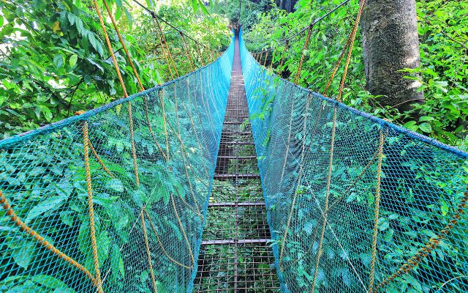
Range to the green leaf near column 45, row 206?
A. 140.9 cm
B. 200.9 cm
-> A.
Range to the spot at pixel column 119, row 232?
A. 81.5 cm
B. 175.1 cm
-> B.
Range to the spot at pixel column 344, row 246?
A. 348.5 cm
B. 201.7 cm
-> B.
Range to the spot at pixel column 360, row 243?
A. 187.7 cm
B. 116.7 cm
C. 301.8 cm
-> A.
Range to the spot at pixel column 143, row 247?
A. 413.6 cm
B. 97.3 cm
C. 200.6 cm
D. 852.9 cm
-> C.
